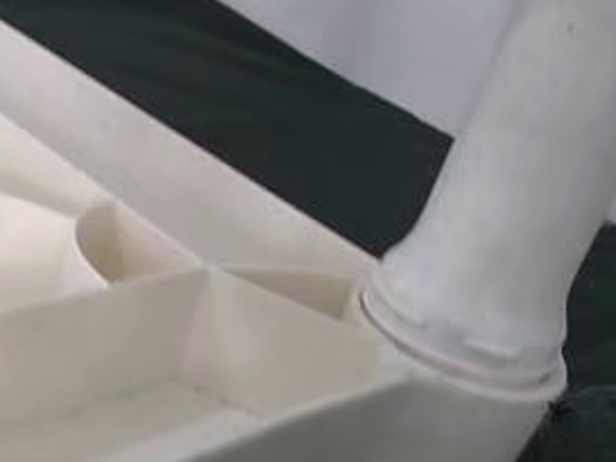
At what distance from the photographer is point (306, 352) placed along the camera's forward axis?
0.24 meters

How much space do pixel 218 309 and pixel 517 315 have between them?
2.95 inches

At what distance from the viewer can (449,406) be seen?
0.23 m

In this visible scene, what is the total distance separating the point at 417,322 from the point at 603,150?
5.8 centimetres

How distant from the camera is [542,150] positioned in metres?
0.22

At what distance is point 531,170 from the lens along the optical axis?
0.23 meters

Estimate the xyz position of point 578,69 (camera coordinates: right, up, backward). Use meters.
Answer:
(0.059, 0.035, -0.216)

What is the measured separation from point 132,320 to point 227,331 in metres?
0.03

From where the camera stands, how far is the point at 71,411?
0.672ft

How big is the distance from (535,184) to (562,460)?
13.8 centimetres

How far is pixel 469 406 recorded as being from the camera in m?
0.23

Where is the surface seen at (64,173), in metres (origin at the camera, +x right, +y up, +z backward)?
(-0.071, 0.017, -0.268)

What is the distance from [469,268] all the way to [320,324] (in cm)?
3.9

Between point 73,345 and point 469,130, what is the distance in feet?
0.36

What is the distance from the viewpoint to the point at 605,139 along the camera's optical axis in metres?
0.22

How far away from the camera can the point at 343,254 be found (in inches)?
10.53

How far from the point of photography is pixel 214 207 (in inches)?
11.59

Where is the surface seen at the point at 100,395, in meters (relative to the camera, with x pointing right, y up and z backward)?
(-0.050, -0.039, -0.215)
